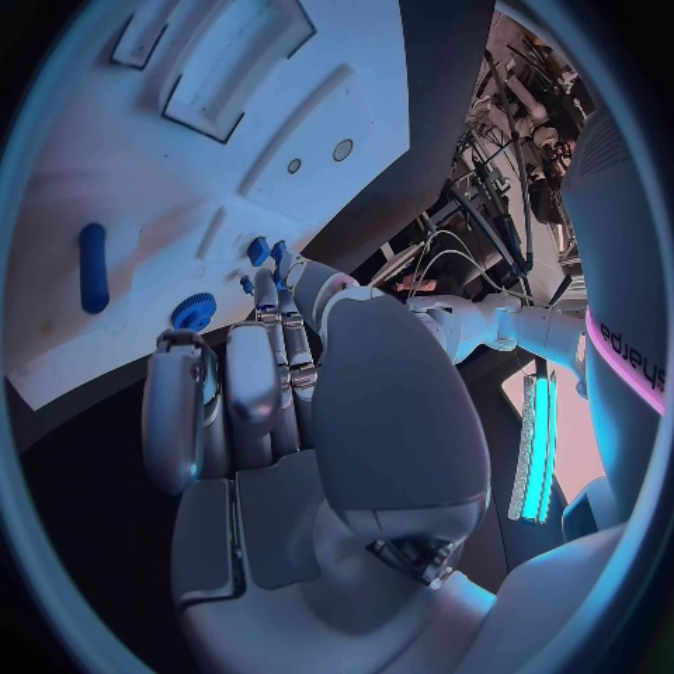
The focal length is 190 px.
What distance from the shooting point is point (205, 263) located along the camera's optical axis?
0.530 ft

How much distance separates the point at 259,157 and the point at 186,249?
0.288 feet

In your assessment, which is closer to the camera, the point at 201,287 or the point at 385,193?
the point at 201,287

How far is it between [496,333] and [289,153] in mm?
480

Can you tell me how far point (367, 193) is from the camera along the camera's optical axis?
25.8 cm

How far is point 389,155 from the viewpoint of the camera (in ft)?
0.633

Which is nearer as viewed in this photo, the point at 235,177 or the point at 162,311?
the point at 235,177

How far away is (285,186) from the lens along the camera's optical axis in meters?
0.145

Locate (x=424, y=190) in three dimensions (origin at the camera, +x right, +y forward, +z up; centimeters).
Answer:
(22.5, 37.4, 28.4)

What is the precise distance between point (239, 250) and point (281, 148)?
10.0 centimetres

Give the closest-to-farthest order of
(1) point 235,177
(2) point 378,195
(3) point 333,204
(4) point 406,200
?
(1) point 235,177 < (3) point 333,204 < (2) point 378,195 < (4) point 406,200

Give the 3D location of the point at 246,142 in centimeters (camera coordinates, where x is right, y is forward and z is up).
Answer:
(-5.7, 9.3, 10.4)

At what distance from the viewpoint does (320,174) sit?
0.159 meters

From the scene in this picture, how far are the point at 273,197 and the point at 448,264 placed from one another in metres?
1.606

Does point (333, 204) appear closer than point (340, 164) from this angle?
No

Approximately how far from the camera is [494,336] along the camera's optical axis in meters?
0.340

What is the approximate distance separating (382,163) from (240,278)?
0.226m

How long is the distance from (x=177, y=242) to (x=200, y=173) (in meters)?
0.054

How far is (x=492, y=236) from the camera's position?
460 millimetres

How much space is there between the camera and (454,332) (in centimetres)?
28.0

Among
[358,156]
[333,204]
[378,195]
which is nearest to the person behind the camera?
[358,156]

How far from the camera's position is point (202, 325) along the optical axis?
21.1cm

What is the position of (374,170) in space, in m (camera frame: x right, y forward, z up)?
(0.055, 0.207, 0.172)
